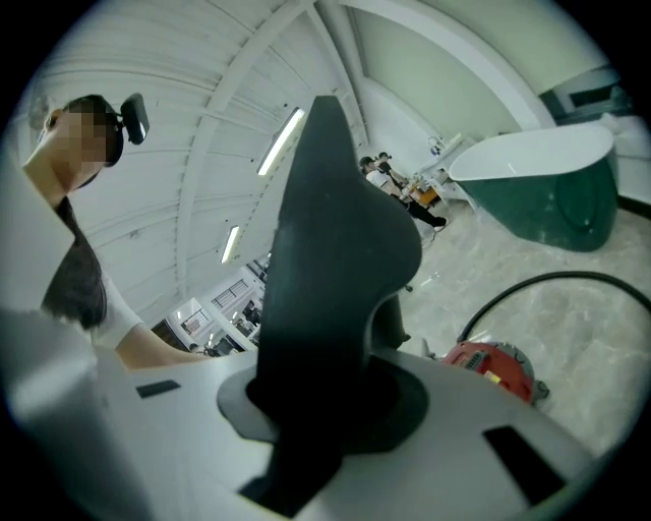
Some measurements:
What's the distance to the dark tube at pixel (337, 254) from the camera position, in metres? Answer: Approximately 0.08 metres.
Depth estimate for the surface at (416, 303), please. Report lengths in metres. Answer: Approximately 1.26 metres.
For this image, determine the depth of the surface at (386, 134). Report lengths in metres. Answer: Approximately 2.95 metres.
Need to know if the surface at (391, 270) is further from the camera than the surface at (221, 195). Answer: No.
the surface at (450, 158) vs the surface at (278, 166), which is further away Answer: The surface at (278, 166).
quick q: the surface at (430, 240) under 3 metres from the cam? Answer: Yes.
Measure how far the dark tube at pixel (337, 254) and the surface at (278, 166) are from each other. Report lengths in metres. Answer: Approximately 3.59 metres.
